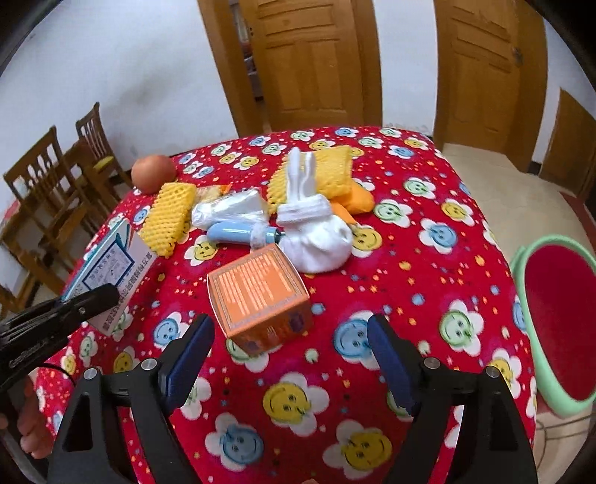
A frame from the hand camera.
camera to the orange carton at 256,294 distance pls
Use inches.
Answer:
~4.6 inches
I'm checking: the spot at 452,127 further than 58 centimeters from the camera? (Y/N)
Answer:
Y
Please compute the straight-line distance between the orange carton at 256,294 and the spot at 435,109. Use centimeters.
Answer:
~156.2 centimeters
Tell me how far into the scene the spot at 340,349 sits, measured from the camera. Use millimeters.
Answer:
~134 millimeters
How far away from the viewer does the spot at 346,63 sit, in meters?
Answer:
~1.068 meters
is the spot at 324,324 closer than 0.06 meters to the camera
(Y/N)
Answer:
N
